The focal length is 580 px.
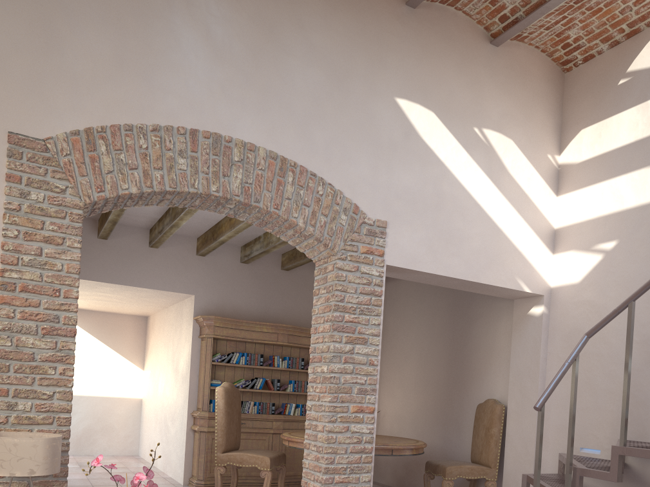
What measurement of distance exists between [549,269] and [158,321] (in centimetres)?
560

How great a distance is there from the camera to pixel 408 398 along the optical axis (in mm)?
7242

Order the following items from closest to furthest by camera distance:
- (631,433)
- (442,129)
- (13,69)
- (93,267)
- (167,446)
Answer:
(13,69) < (631,433) < (442,129) < (93,267) < (167,446)

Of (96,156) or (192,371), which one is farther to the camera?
(192,371)

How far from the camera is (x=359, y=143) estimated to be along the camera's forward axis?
191 inches

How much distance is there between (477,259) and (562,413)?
163 cm

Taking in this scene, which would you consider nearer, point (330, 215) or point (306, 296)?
point (330, 215)

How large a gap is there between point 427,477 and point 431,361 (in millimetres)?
1627

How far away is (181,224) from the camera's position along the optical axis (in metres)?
5.86

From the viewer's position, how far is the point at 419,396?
7049 millimetres

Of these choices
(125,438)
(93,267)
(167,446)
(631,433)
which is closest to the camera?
(631,433)

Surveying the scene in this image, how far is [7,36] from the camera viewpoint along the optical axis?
3.85 metres

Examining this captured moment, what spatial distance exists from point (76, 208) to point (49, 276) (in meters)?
0.45

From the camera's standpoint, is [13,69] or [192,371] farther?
[192,371]

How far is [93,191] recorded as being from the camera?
3863 mm

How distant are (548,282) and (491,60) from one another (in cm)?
202

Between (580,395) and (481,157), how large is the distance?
7.48 ft

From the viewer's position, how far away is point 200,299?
698 centimetres

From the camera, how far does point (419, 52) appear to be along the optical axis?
530 cm

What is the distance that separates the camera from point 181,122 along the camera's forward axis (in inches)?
166

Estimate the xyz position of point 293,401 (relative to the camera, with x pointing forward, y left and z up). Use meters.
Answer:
(7.19, 0.41, -1.96)

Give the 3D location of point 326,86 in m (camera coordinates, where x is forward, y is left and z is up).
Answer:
(4.81, -0.01, 1.13)

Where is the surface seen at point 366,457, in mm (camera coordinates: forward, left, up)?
(4340, -326, -1643)
